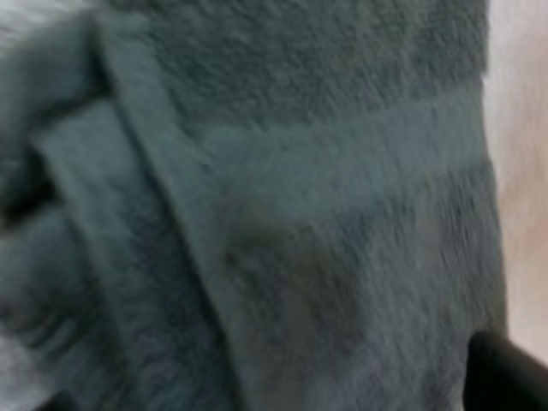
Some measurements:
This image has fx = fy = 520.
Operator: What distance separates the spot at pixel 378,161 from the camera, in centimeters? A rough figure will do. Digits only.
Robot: 14
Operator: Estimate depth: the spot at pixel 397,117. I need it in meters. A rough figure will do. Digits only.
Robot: 0.14
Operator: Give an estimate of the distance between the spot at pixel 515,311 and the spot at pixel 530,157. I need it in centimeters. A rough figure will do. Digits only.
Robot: 9
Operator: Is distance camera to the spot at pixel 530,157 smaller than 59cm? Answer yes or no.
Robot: yes
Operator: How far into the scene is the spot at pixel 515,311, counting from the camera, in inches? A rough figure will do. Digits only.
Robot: 12
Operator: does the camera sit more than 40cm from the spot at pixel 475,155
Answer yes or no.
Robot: no
